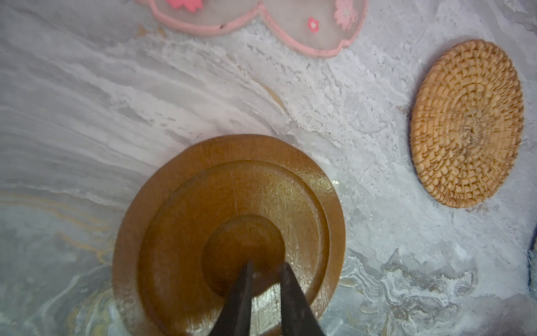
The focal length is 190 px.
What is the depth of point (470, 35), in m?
0.130
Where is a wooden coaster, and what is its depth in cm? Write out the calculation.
Position in the image: (241, 201)
Edges: (117, 236), (344, 233)
Size in pixels = √((344 - 117)² + (236 - 233)²) = 227 px
Physical size ≈ 10.9 cm
Distance from the camera = focal length × physical size / size in pixels = 190 × 10.9 / 227 = 9.1 cm
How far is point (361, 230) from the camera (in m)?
0.120
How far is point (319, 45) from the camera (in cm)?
9.9
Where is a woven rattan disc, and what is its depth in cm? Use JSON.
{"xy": [467, 123], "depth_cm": 13.1}
